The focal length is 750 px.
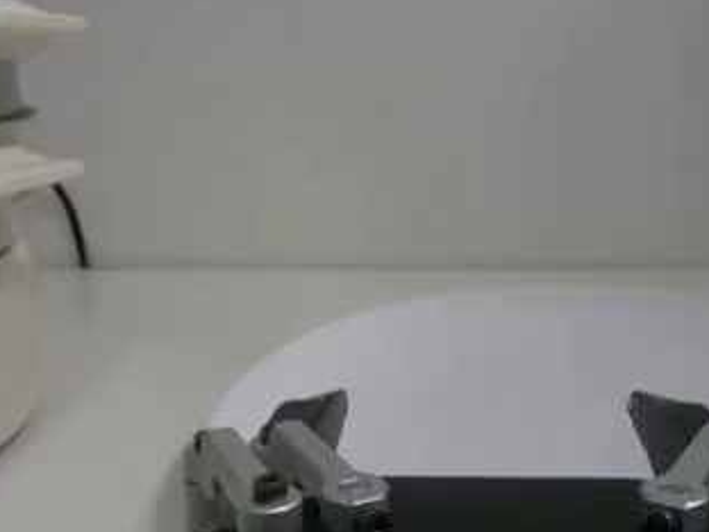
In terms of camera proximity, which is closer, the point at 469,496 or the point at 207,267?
the point at 469,496

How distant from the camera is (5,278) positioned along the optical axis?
362 millimetres

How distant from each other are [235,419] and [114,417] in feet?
0.29

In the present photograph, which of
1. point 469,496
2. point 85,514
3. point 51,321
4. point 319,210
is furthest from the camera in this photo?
point 319,210

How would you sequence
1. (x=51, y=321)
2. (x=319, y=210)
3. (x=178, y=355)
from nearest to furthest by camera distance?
(x=178, y=355) < (x=51, y=321) < (x=319, y=210)

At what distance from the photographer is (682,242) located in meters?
0.58

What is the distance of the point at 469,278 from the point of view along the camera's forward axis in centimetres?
59.1

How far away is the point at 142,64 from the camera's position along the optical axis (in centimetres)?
60.5

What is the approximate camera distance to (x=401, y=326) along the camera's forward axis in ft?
1.40

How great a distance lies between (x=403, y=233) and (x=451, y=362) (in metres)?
0.22

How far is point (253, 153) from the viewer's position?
613 millimetres

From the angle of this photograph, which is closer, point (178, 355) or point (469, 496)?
point (469, 496)

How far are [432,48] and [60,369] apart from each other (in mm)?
339

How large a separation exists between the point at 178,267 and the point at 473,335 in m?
0.31

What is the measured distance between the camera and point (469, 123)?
0.58 meters

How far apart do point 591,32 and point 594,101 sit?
52 millimetres

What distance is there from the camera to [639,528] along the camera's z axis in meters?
0.14

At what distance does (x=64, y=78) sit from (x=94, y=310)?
19.5 cm

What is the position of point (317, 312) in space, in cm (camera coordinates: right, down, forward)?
(-2.4, 3.2, 53.4)

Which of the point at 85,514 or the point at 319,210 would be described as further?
the point at 319,210

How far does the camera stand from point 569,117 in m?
0.57

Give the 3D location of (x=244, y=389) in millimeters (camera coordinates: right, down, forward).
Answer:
(-49, 57, 357)

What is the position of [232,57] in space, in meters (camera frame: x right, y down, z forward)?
(-0.093, -0.163, 0.591)
